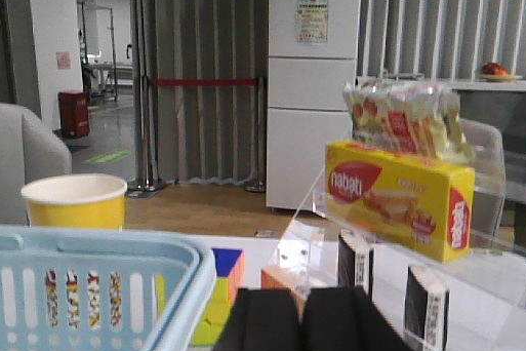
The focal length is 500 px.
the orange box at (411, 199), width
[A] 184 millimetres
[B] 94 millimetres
B
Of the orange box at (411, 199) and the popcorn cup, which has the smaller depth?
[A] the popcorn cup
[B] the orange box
B
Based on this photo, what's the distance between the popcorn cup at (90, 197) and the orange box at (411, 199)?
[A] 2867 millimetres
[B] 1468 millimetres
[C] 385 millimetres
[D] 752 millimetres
C
